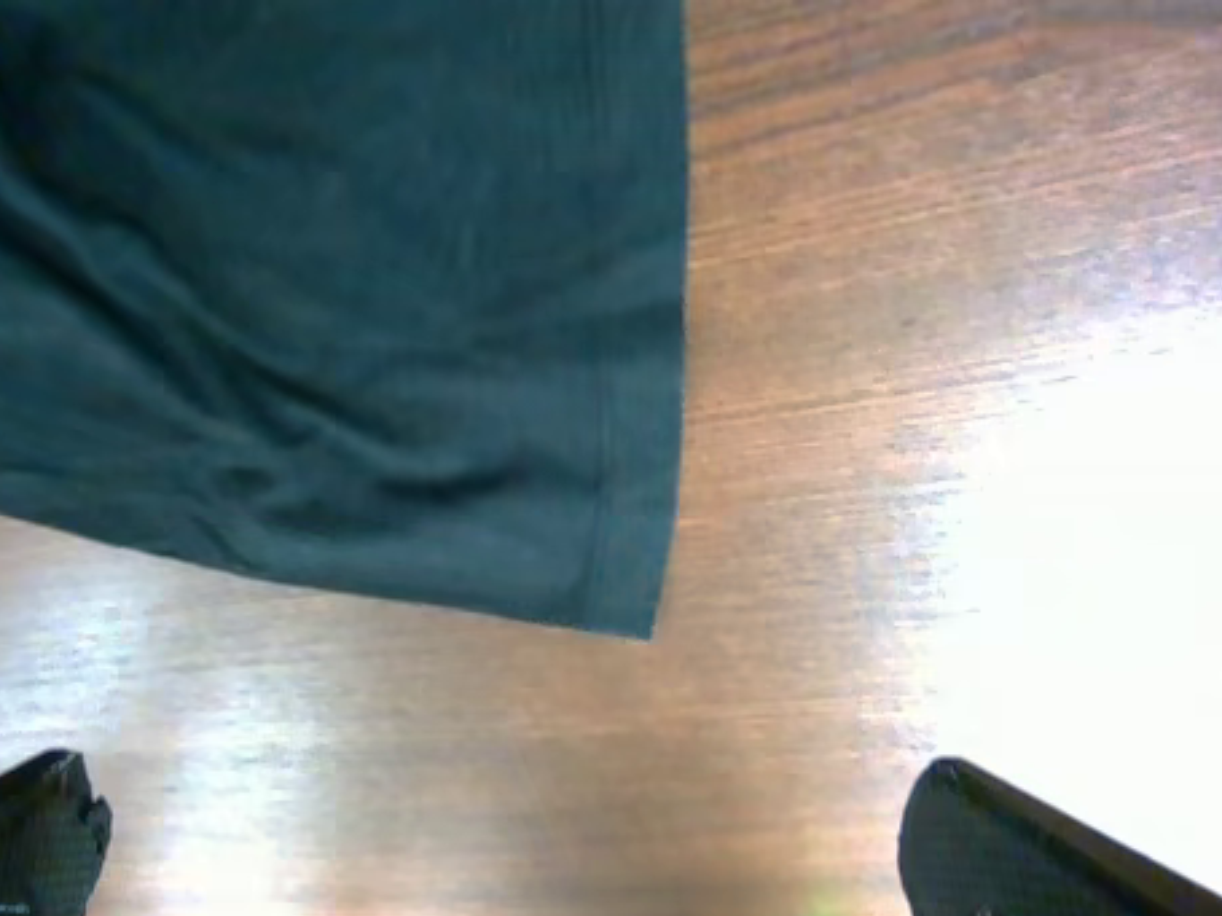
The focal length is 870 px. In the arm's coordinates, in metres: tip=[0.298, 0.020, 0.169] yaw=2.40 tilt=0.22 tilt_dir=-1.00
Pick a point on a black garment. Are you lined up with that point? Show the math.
Black garment: at (189, 272)
Going straight down, the gripper lands at: (632, 385)
Gap right in the picture ≈ -0.140 m
Gap up in the picture ≈ 0.027 m
Picture right, in the arm's axes = (cos(yaw), sin(yaw)) = (cos(2.40), sin(2.40)) = (-0.737, 0.675)
Picture up, in the arm's axes = (-sin(yaw), cos(yaw)) = (-0.675, -0.737)
Move = gap right × picture right + gap up × picture up = -0.140 × (-0.737, 0.675) + 0.027 × (-0.675, -0.737) = (0.085, -0.114) m
Goal = tip + move = (0.298, 0.020) + (0.085, -0.114) = (0.383, -0.094) m
Distance to move = √(0.085² + (-0.114)²) = 0.142 m
Lined up (within 0.02 m)? 0.142 ≥ 0.02, so no
